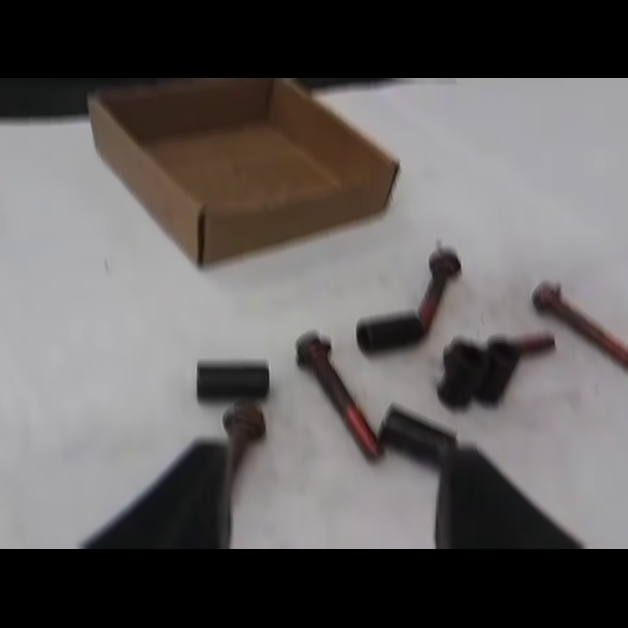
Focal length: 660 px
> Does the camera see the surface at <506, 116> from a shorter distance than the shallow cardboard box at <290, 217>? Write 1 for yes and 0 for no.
0
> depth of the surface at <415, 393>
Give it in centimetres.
33.7
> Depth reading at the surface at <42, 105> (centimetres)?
50.8
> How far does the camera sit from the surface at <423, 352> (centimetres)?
36.2
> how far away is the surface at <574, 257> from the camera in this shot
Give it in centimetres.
46.0
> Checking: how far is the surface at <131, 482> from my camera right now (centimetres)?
27.5
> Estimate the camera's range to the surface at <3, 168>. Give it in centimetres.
43.4
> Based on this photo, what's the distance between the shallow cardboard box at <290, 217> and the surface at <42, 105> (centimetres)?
23.7
